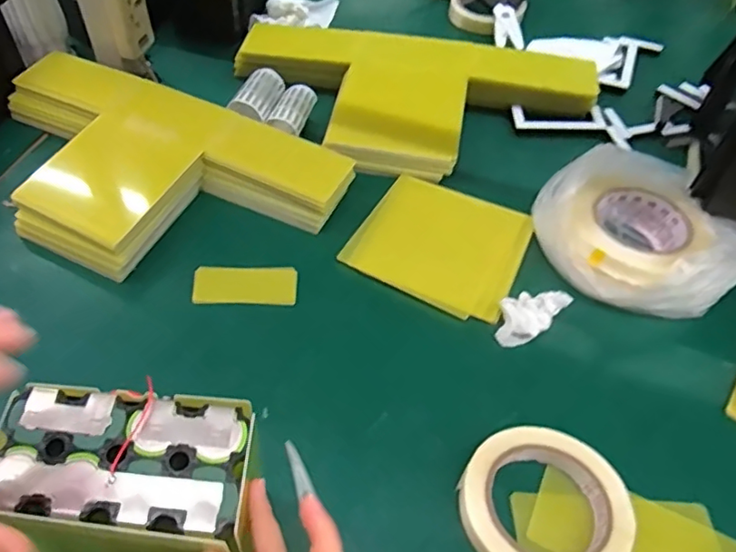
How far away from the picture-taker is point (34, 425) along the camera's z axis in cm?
29.0

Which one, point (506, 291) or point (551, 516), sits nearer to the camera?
point (551, 516)

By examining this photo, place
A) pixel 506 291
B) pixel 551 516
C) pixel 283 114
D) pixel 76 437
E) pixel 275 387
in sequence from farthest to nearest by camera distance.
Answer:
pixel 283 114
pixel 506 291
pixel 275 387
pixel 551 516
pixel 76 437

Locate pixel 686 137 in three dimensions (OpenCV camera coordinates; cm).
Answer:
(33.7, -14.8, 69.4)

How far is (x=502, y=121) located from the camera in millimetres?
711

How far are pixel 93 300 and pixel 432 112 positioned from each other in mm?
424

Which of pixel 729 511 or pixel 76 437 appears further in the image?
pixel 729 511

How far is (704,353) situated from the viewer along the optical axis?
54.2 centimetres

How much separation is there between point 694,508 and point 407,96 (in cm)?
47.8

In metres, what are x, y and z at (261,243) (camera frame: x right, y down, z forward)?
(-0.109, -0.033, 0.576)

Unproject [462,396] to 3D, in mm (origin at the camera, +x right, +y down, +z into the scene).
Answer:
(76, 101, 494)

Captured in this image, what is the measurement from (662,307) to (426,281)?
0.20 meters

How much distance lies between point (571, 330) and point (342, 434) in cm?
22.8

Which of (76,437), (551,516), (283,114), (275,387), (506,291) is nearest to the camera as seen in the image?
(76,437)

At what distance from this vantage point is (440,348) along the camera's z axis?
518mm

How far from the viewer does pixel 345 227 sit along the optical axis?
1.944 ft

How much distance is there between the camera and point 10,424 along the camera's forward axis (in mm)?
288

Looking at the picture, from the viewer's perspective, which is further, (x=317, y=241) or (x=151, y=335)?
(x=317, y=241)

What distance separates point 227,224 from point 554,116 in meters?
0.41

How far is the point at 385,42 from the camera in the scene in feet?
2.35

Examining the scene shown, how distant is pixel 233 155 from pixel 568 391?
1.303 ft

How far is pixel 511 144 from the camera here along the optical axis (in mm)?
701

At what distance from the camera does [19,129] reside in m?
0.65
